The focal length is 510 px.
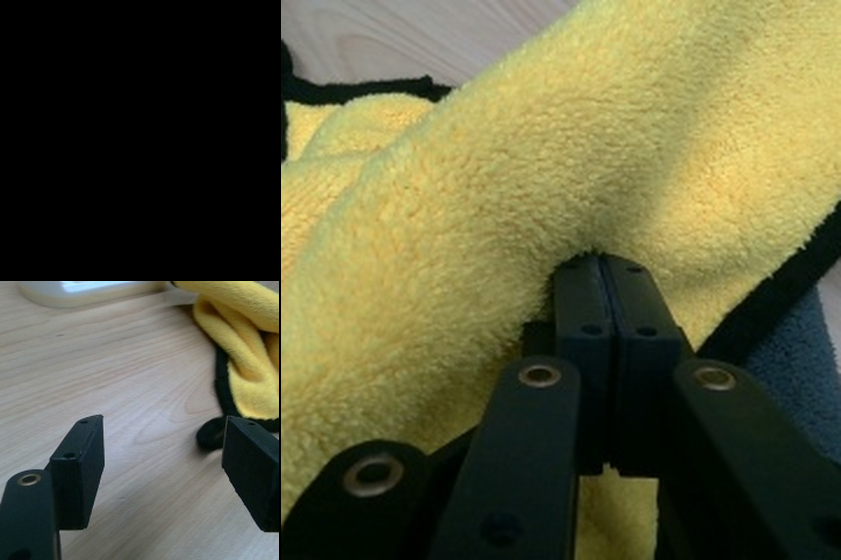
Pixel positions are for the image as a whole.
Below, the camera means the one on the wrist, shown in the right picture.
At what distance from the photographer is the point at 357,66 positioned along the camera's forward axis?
0.153 meters

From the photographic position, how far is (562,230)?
0.298ft

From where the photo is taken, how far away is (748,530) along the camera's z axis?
5.1 centimetres

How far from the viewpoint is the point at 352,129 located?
0.130 metres

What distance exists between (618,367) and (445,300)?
1.22 inches

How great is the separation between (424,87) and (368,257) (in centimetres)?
8.7

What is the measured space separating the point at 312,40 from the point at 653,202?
0.127m

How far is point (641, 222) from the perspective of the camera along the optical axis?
0.098 m

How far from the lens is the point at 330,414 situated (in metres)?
0.081

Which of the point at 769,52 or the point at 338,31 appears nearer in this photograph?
the point at 769,52

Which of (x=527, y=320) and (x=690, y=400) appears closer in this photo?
(x=690, y=400)

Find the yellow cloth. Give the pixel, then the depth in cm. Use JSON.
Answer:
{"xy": [448, 255], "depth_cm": 8.5}

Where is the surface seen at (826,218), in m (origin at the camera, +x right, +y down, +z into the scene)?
(0.053, -0.012, 0.101)

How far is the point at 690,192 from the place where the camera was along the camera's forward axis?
0.099 m

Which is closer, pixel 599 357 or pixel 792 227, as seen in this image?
pixel 599 357

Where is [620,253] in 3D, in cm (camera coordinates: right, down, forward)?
(1.2, -0.5, 10.0)

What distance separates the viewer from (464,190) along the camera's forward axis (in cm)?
8.4

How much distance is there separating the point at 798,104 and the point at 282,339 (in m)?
0.105
